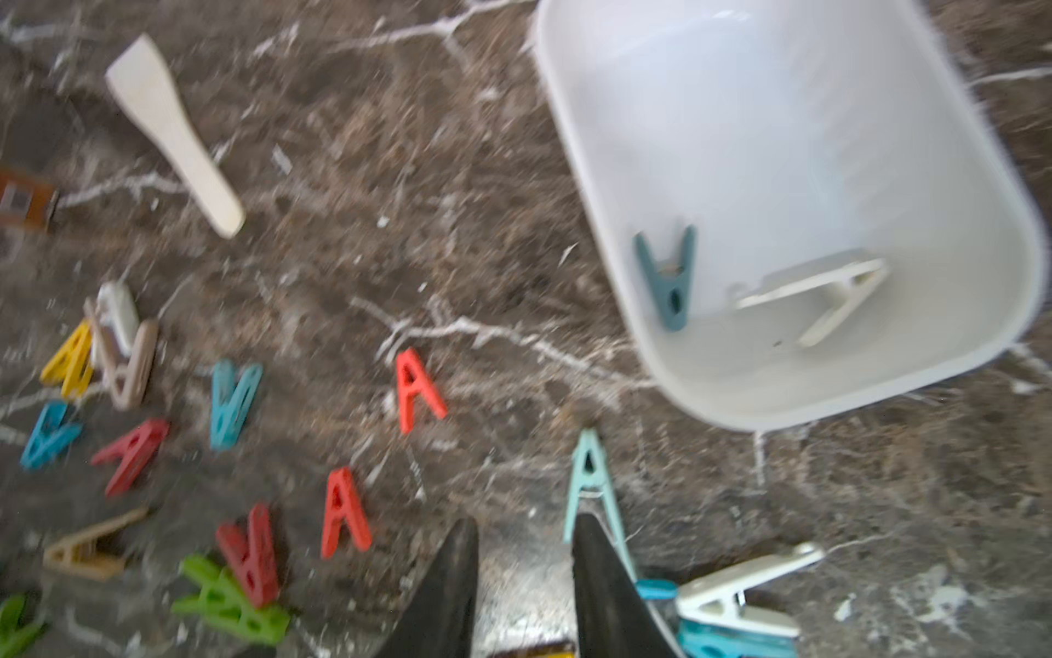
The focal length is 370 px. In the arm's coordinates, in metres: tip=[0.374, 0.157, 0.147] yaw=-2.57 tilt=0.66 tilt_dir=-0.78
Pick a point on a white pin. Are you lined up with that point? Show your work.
White pin: pixel (851, 272)
Where the gripper would land if lowered vertically: (561, 456)
Error right in the picture ~ 0.160 m
Error up in the picture ~ 0.097 m
Picture right, in the arm's axes = (cos(yaw), sin(yaw)) = (cos(-2.57), sin(-2.57)) = (-0.841, -0.541)
Picture up, in the arm's axes = (-sin(yaw), cos(yaw)) = (0.541, -0.841)
Move = error right * picture right + error up * picture up = 0.160 * (-0.841, -0.541) + 0.097 * (0.541, -0.841) = (-0.082, -0.168) m
Target = tip + move = (0.374, 0.157) + (-0.082, -0.168) = (0.292, -0.011) m
Distance to move = sqrt((-0.082)**2 + (-0.168)**2) = 0.187 m
Lined up (within 0.02 m)? 0.187 >= 0.02, so no
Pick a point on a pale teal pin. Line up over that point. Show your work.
Pale teal pin: pixel (592, 484)
Where the gripper would land if lowered vertically: (561, 456)
Error right in the picture ~ 0.018 m
Error up in the picture ~ -0.013 m
Picture right, in the arm's axes = (cos(yaw), sin(yaw)) = (cos(-2.57), sin(-2.57)) = (-0.841, -0.541)
Picture up, in the arm's axes = (-sin(yaw), cos(yaw)) = (0.541, -0.841)
Move = error right * picture right + error up * picture up = 0.018 * (-0.841, -0.541) + (-0.013) * (0.541, -0.841) = (-0.022, 0.001) m
Target = tip + move = (0.374, 0.157) + (-0.022, 0.001) = (0.352, 0.158) m
Distance to move = sqrt((-0.022)**2 + 0.001**2) = 0.022 m
Already lined up (within 0.02 m)? 0.022 >= 0.02, so no
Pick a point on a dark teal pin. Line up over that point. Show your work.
Dark teal pin: pixel (666, 278)
Where the gripper would land if lowered vertically: (561, 456)
Error right in the picture ~ 0.064 m
Error up in the picture ~ 0.098 m
Picture right, in the arm's axes = (cos(yaw), sin(yaw)) = (cos(-2.57), sin(-2.57)) = (-0.841, -0.541)
Picture up, in the arm's axes = (-sin(yaw), cos(yaw)) = (0.541, -0.841)
Move = error right * picture right + error up * picture up = 0.064 * (-0.841, -0.541) + 0.098 * (0.541, -0.841) = (-0.001, -0.117) m
Target = tip + move = (0.374, 0.157) + (-0.001, -0.117) = (0.373, 0.040) m
Distance to move = sqrt((-0.001)**2 + (-0.117)**2) = 0.117 m
Already lined up (within 0.02 m)? 0.117 >= 0.02, so no
